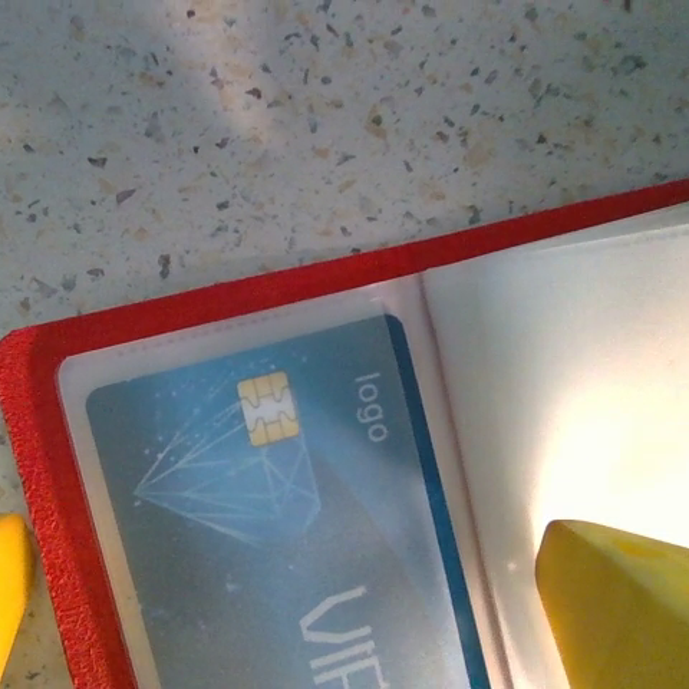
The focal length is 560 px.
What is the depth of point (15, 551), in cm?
8.8
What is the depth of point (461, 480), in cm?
9.8
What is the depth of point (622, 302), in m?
0.100
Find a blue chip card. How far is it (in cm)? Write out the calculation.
Location: (273, 484)
Edges: (131, 575), (443, 498)
Span in pixels = sqrt((443 - 131)^2 + (575 - 498)^2) = 321 px
True span ≈ 5.4 cm
Distance from the camera = focal length * true span / span in pixels = 560 * 5.4 / 321 = 9.4 cm
